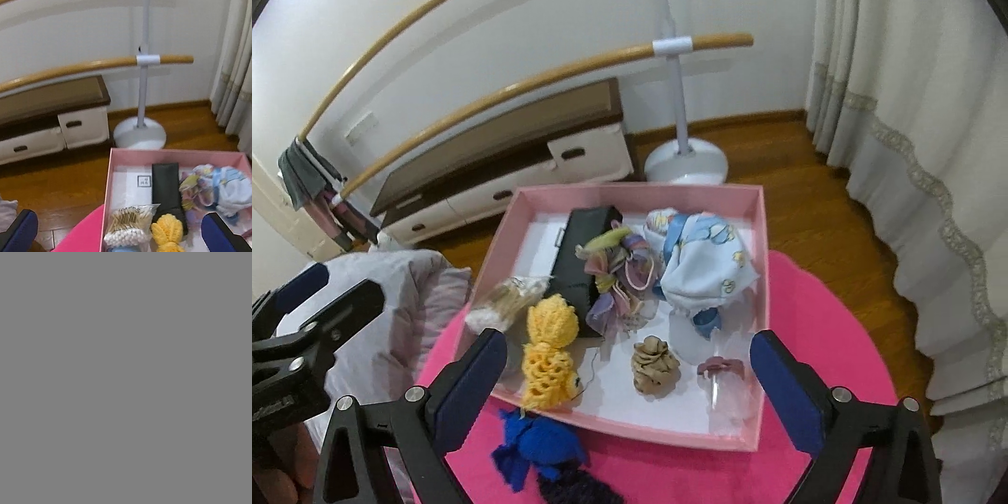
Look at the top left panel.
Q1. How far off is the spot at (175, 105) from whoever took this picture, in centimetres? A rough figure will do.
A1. 167 centimetres.

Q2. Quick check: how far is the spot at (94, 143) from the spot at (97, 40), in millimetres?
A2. 663 millimetres.

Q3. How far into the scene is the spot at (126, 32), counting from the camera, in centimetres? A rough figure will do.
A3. 113 centimetres.

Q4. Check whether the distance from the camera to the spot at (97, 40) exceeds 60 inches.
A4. No.

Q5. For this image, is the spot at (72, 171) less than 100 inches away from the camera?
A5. Yes.

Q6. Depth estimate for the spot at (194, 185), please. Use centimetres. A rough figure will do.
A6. 33 centimetres.

